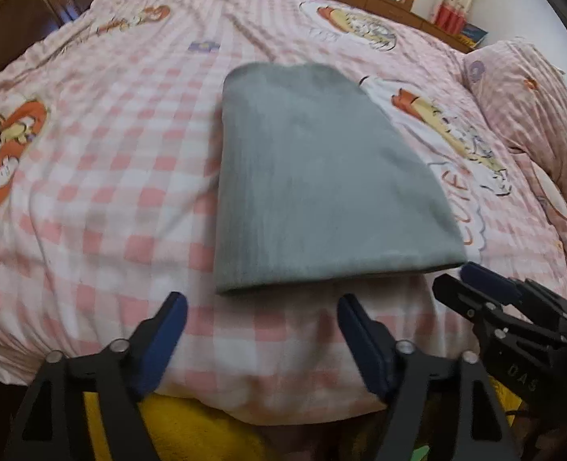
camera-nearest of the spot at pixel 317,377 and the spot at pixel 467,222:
spot at pixel 317,377
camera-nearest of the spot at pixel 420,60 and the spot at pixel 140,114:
spot at pixel 140,114
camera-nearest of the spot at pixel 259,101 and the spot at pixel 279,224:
spot at pixel 279,224
